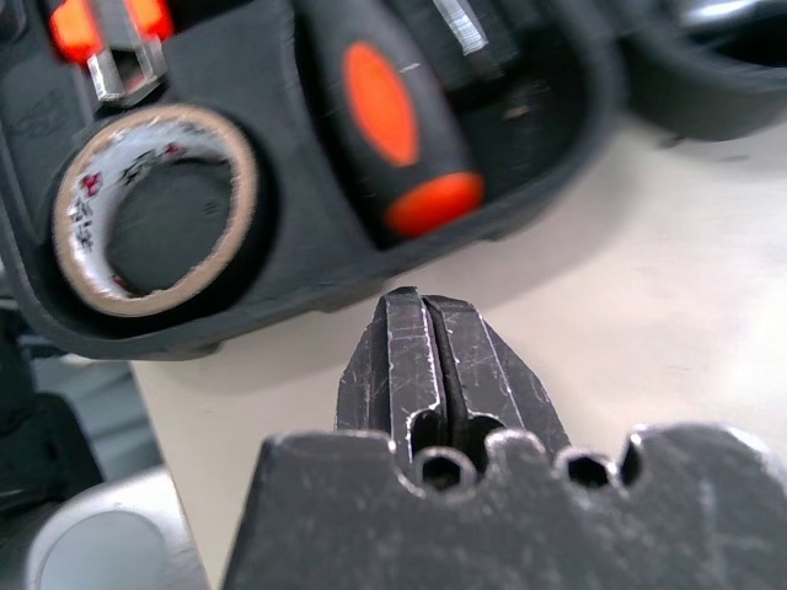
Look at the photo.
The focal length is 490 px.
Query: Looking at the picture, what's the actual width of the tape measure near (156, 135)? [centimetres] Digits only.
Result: 5.4
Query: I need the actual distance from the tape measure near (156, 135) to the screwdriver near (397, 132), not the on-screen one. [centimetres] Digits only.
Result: 6.4
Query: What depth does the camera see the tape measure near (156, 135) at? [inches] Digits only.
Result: 4.9
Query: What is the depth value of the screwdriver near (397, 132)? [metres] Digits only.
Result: 0.111
